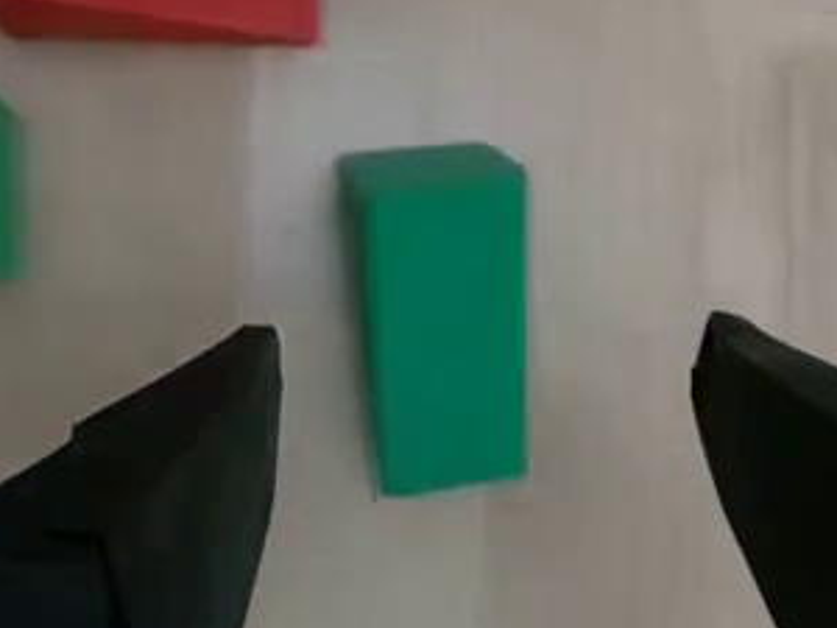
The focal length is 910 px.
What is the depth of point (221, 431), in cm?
7.8
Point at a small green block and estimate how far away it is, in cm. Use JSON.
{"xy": [436, 319], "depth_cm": 15.7}
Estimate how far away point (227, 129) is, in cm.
17.1
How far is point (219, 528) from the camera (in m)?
0.079
